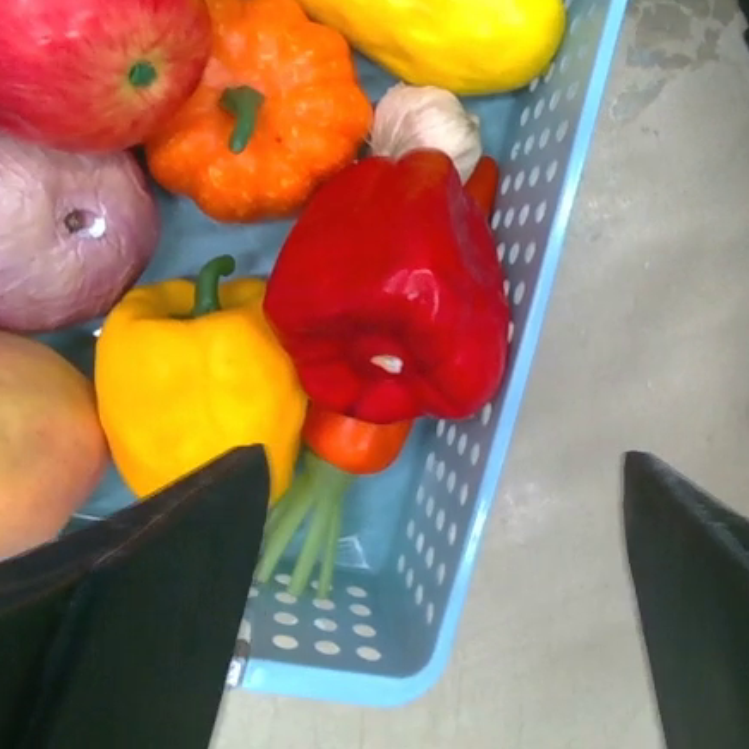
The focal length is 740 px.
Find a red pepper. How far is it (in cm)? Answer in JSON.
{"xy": [387, 310], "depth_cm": 21.2}
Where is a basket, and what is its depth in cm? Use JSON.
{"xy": [351, 646], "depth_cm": 26.2}
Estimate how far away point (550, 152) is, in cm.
26.6
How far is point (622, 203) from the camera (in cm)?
34.8
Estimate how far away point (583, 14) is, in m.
0.269
